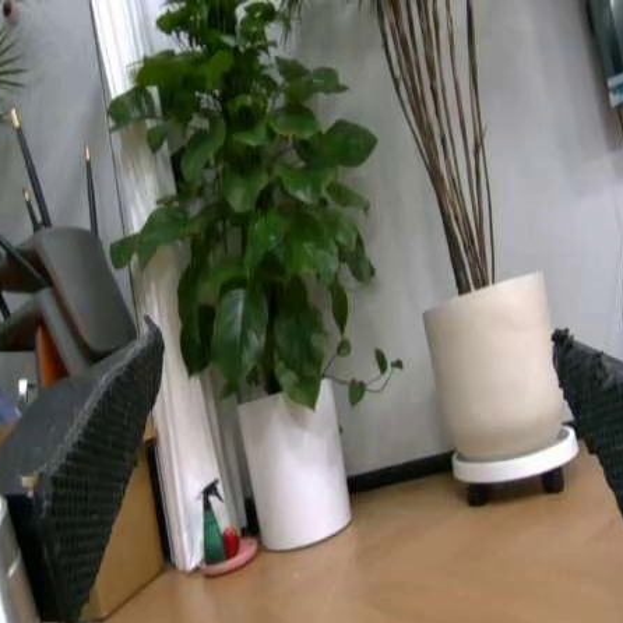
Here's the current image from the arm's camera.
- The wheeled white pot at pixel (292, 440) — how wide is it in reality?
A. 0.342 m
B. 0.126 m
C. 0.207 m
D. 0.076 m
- A
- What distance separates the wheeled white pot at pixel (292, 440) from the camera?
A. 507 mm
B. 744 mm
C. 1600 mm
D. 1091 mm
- C
